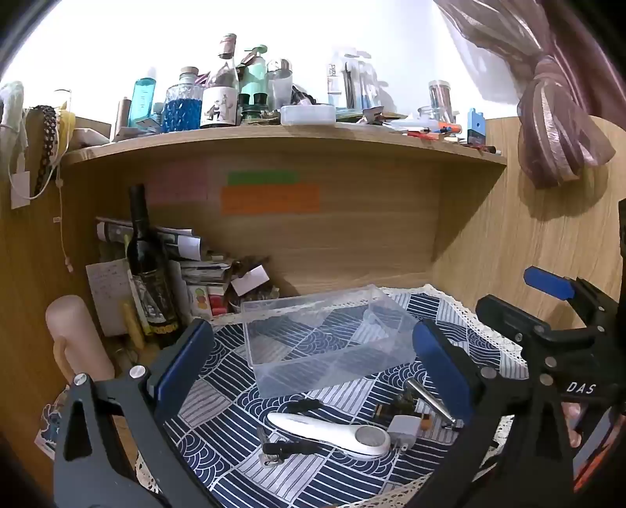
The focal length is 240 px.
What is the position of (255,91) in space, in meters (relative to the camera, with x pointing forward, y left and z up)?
(0.340, 0.100, 0.281)

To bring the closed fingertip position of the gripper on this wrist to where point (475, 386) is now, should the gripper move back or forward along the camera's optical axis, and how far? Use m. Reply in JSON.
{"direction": "back", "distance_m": 0.075}

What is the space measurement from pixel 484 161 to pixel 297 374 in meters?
0.462

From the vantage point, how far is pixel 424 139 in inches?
11.09

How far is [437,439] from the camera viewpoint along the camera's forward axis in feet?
0.654

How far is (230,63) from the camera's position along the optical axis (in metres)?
0.253

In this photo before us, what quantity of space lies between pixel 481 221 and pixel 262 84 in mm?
495

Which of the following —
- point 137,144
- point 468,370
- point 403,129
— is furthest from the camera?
point 403,129

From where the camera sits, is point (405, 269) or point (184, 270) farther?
point (405, 269)

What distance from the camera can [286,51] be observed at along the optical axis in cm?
39.4

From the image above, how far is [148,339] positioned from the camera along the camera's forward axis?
358mm

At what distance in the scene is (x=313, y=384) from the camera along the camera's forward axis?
29.4 cm

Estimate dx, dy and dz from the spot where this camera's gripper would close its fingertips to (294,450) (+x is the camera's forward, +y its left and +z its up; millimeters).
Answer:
(64, 20, -179)

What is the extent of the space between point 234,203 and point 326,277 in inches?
10.47

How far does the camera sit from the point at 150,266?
298 millimetres

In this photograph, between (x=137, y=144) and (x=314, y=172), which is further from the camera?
(x=314, y=172)

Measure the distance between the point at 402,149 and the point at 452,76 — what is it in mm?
396

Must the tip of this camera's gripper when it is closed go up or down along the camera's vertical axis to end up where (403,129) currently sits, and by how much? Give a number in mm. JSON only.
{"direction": "up", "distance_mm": 210}

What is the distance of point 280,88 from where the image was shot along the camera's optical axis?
32.5 centimetres

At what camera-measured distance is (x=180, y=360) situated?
0.073 metres

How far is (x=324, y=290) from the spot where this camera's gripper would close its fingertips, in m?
0.445

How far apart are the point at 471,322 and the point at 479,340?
0.058m

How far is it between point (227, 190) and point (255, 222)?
9.1 centimetres

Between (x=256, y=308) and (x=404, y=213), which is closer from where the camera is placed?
(x=256, y=308)

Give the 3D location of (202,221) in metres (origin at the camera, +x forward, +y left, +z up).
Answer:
(0.468, 0.234, 0.067)

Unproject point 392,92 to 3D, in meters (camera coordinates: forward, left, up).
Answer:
(0.463, -0.190, 0.387)

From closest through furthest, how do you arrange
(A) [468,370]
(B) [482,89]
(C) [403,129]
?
1. (A) [468,370]
2. (C) [403,129]
3. (B) [482,89]
